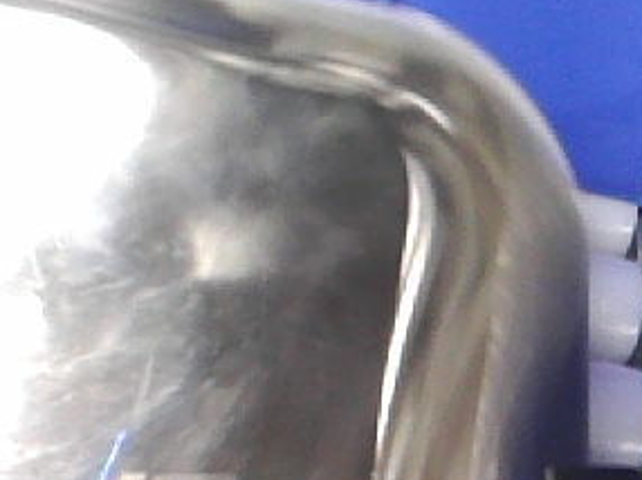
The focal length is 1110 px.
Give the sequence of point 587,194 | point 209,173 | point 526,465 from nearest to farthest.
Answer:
point 526,465 < point 209,173 < point 587,194

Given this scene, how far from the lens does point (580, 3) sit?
0.863 ft

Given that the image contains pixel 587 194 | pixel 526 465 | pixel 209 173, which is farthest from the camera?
pixel 587 194

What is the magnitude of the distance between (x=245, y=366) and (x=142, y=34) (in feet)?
0.27

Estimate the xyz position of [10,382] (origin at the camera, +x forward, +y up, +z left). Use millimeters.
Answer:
(234, -30, 64)

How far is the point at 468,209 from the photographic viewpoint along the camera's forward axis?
0.24 m

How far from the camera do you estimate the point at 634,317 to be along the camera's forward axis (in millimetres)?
305

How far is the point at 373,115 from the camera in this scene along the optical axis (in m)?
0.25

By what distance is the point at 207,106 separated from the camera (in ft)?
0.84

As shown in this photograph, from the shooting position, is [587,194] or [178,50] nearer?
[178,50]

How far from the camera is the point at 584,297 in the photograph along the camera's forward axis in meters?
0.23

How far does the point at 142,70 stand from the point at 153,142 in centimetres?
1.8

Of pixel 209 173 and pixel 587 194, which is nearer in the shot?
pixel 209 173

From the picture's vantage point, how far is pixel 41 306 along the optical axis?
0.24 metres

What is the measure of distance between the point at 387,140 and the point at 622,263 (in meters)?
0.10

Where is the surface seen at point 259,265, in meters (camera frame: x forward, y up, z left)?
(0.246, -0.006, 0.014)

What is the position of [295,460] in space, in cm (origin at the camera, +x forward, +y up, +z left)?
(22.5, -4.5, 0.5)

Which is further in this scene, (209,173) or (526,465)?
(209,173)

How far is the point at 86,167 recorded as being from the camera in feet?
0.83

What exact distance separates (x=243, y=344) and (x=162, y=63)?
70 millimetres

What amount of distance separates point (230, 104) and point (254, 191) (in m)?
0.02

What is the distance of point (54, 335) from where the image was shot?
23.9cm
